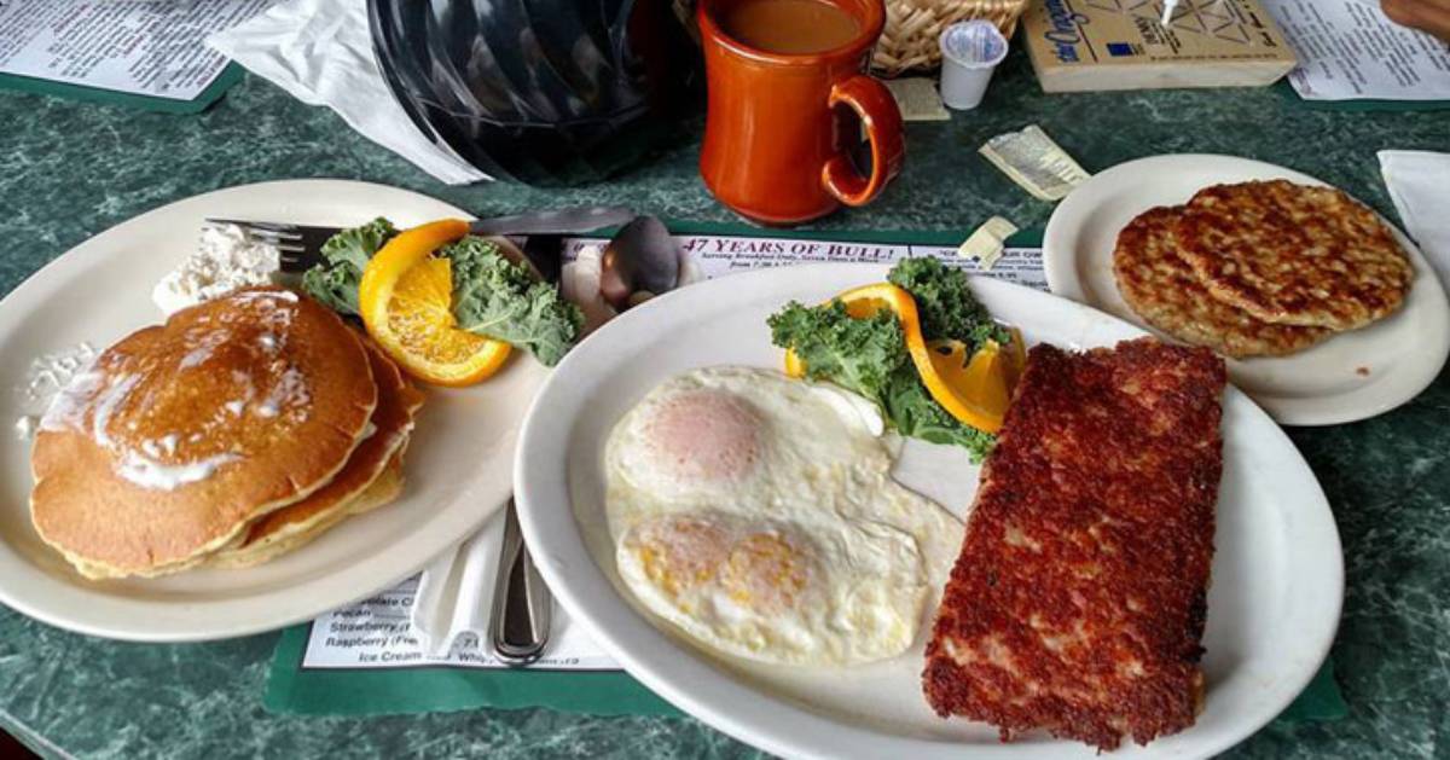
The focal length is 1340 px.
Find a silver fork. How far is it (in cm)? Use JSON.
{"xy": [515, 224], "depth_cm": 51.5}
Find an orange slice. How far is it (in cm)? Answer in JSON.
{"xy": [935, 367], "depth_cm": 44.9}
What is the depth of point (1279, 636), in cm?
39.8
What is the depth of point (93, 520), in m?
0.400
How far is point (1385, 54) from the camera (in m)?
0.669
